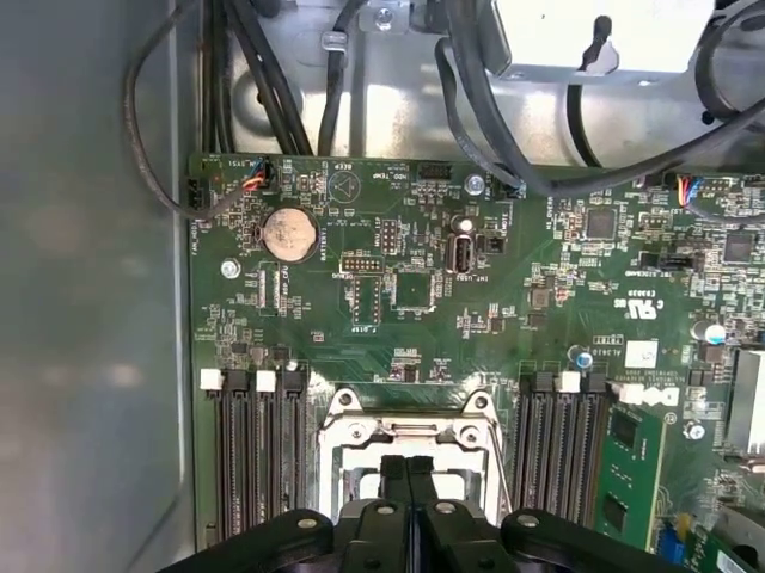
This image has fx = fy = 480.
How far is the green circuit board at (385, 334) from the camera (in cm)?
19.9
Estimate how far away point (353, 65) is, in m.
0.191
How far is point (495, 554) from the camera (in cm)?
8.9
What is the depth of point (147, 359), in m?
0.160
